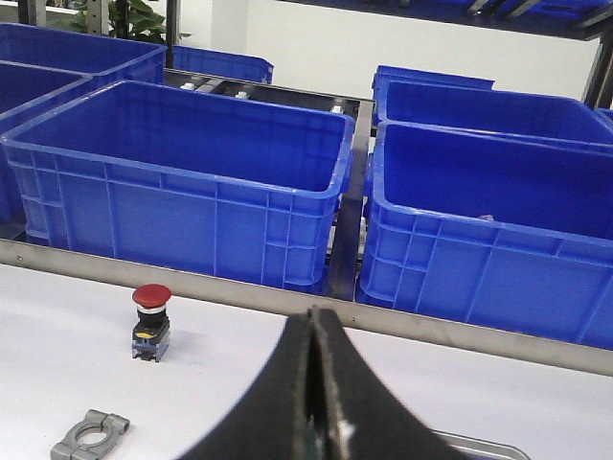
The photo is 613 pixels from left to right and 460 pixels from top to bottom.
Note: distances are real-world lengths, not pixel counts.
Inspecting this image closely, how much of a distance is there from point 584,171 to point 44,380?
0.802 meters

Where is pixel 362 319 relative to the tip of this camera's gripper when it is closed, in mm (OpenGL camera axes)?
(73, -97, -488)

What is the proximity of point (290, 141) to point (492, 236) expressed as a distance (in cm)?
41.1

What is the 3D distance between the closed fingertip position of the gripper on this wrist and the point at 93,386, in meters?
0.429

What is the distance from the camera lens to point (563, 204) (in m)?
0.796

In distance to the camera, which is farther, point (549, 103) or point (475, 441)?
point (549, 103)

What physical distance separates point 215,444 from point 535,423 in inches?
20.77

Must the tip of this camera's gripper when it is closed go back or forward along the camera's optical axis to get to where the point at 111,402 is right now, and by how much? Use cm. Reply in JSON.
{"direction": "forward", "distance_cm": 33.5}

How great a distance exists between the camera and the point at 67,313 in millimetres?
567

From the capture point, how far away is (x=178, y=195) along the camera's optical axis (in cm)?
57.3

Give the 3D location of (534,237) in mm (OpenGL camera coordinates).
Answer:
(254, -20, -521)

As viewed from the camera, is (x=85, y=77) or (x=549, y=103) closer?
(x=85, y=77)

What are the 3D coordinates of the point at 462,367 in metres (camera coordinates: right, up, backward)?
(0.187, -0.175, -0.561)

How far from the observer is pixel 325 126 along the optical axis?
80.7 centimetres

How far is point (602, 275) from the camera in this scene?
0.532m

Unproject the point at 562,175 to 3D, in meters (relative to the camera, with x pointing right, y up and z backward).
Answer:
(0.422, 0.070, -0.775)

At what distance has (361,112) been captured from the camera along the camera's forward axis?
1327mm

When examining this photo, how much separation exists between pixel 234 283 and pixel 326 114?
342mm

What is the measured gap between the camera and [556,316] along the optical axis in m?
0.571

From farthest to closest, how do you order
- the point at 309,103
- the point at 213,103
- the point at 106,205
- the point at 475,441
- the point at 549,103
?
1. the point at 309,103
2. the point at 549,103
3. the point at 213,103
4. the point at 106,205
5. the point at 475,441

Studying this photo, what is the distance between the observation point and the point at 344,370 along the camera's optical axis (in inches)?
3.33

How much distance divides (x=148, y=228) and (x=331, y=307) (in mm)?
256

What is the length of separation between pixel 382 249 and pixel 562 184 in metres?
0.406

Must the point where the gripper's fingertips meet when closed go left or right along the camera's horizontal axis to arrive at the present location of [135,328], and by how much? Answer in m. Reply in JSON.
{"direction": "left", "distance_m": 0.178}

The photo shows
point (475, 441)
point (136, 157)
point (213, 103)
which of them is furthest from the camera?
point (136, 157)

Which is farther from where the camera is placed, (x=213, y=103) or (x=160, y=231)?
(x=213, y=103)

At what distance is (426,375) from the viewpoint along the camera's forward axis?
54.0cm
